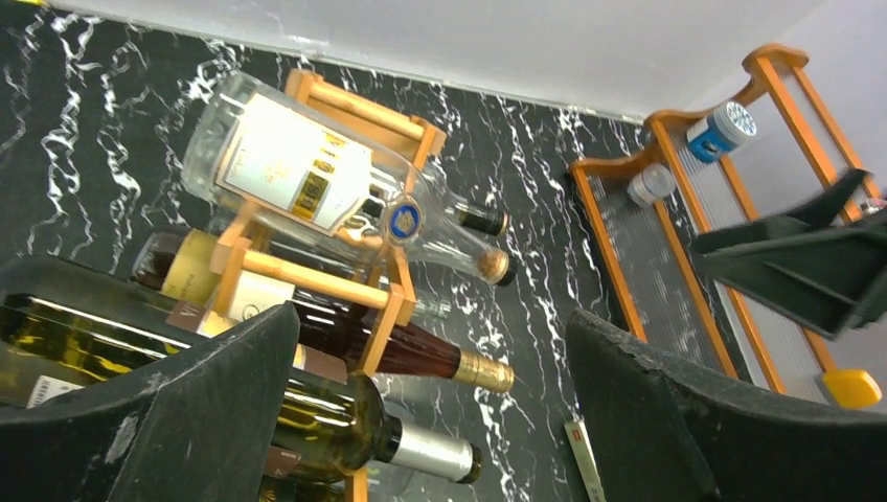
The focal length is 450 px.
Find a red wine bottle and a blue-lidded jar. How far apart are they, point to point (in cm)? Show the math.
Red wine bottle: at (171, 269), depth ≈ 30.1 cm
Blue-lidded jar: at (725, 130), depth ≈ 63.7 cm
Offset in the image plane ≈ 61.9 cm
Depth offset = 63.7 − 30.1 = 33.6 cm
Total distance = √(offset in the image plane² + depth offset²) = √(61.9² + 33.6²) = 70.4 cm
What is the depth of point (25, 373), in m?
0.199
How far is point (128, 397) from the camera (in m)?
0.070
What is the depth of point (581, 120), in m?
0.864
